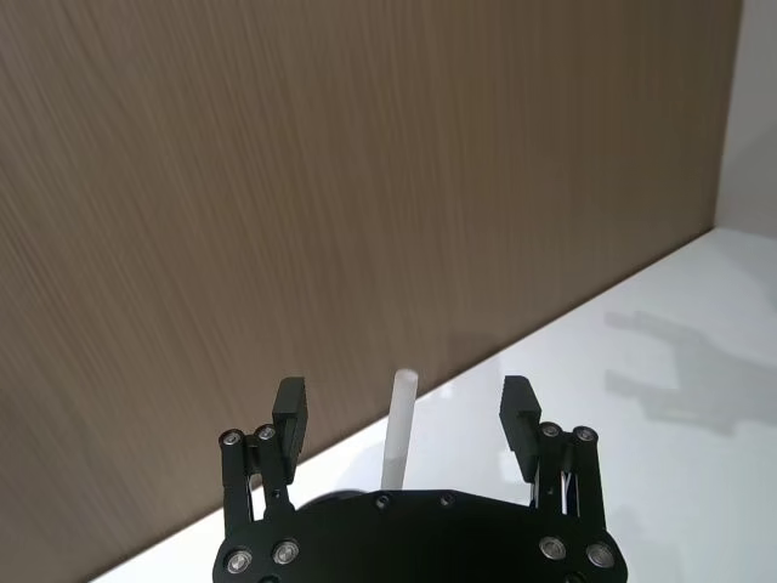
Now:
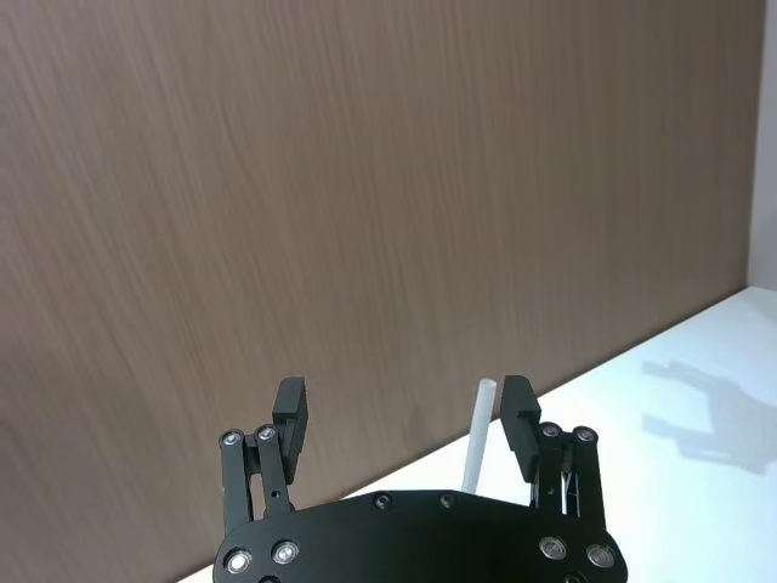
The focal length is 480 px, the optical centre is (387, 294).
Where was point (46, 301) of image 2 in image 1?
out of view
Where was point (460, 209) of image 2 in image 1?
[400, 141]
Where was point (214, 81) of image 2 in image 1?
out of view
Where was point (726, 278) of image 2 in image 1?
[694, 219]
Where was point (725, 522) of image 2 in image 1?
[692, 492]
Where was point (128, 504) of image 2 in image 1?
out of view
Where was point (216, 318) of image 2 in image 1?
[91, 282]
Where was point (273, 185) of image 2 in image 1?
[151, 108]
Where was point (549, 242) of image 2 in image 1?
[506, 180]
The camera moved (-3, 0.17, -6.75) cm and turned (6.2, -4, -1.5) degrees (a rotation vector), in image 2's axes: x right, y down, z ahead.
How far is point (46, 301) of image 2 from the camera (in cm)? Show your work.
Same point in image 1: out of view, so can't triangulate
Depth by eye ≈ 32.1 cm
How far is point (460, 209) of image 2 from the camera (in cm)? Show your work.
Same point in image 1: (400, 141)
Lens distortion: small
With the camera's turn undone = (400, 141) rotated by (-6.2, 4, 1.5) degrees = (436, 197)
Shift in x = 436 − 460 = -24 px
Pixels from centre = 436 − 387 = 49 px
Depth = (focal length × move right − pixels from centre × move ahead) ÷ shift = (480 × (-3) − 49 × (-6.75)) ÷ (-24) = (-1440 − (-330.75)) ÷ (-24) = -1109.25 ÷ (-24) = 46.2 cm
